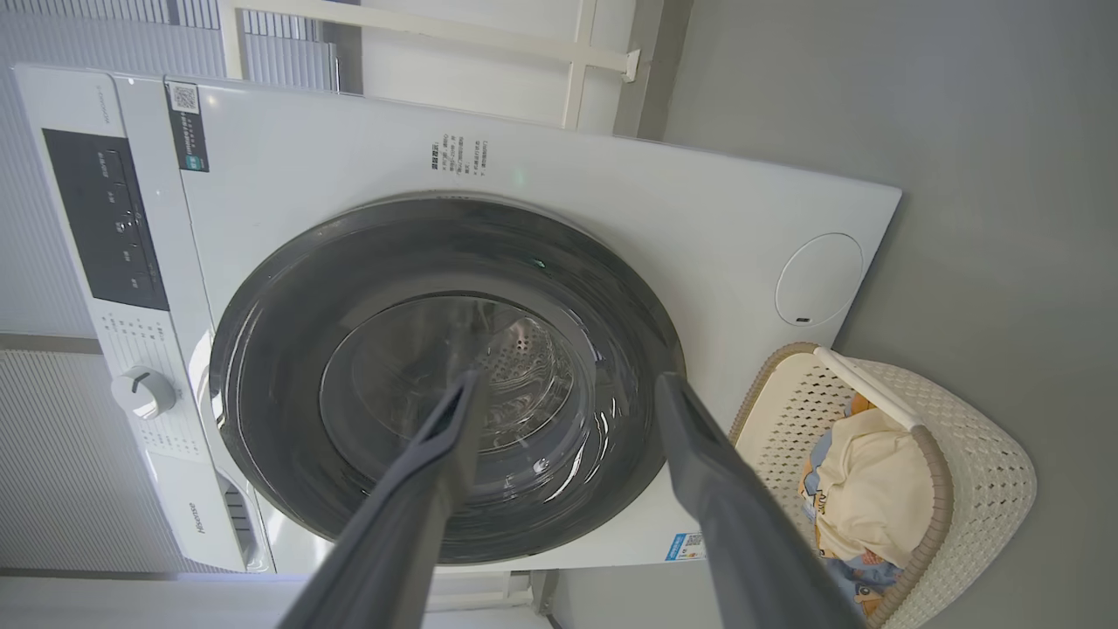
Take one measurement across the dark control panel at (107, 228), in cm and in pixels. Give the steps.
Actual size ~ 14.7 cm
Opposite edges: (85, 134), (126, 304)
Size in the image = sqrt((126 - 85)**2 + (304 - 134)**2) = 175 px
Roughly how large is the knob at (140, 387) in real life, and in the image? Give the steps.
Actual size ~ 5.2 cm
Opposite edges: (130, 368), (157, 415)
Size in the image = sqrt((157 - 130)**2 + (415 - 368)**2) = 54 px
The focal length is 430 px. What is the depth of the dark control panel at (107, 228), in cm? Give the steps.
Distance from the camera = focal length * actual size / size in the image = 430 * 14.7 / 175 = 36.1 cm
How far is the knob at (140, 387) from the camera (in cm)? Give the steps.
Distance from the camera = focal length * actual size / size in the image = 430 * 5.2 / 54 = 41.4 cm
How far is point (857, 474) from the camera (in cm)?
38.8
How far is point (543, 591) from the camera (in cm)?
167.8
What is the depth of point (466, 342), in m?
0.479
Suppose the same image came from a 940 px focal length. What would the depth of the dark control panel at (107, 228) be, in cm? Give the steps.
Distance from the camera = focal length * actual size / size in the image = 940 * 14.7 / 175 = 79.0 cm
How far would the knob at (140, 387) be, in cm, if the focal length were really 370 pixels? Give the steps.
Distance from the camera = focal length * actual size / size in the image = 370 * 5.2 / 54 = 35.6 cm
